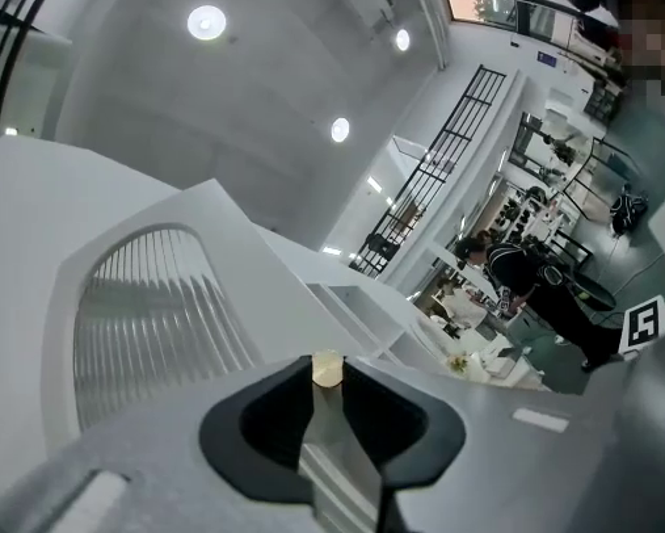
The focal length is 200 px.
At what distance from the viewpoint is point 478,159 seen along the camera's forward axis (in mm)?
3690

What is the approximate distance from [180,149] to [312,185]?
3.505m

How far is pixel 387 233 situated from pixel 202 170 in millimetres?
4934

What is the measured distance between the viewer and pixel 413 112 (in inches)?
190.50

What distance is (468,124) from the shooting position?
3733mm

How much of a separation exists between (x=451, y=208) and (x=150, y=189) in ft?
16.898

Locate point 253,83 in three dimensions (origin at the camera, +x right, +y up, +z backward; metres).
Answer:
(-1.616, 3.818, -3.031)

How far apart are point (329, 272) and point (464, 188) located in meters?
4.227

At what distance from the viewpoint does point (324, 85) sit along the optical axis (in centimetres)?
373.8

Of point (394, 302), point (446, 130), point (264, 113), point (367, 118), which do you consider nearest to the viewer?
point (394, 302)

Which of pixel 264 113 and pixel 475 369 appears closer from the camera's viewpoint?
pixel 475 369

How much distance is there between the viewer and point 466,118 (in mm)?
3741

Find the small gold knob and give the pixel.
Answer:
(325, 370)

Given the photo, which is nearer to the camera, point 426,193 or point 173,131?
point 173,131

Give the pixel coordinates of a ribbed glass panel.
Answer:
(150, 322)

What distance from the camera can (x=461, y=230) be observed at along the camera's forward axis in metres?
5.326

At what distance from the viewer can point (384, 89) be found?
438.9 cm

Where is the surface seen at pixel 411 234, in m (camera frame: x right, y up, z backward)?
(1.881, 0.763, -4.522)

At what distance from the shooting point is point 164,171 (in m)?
3.143
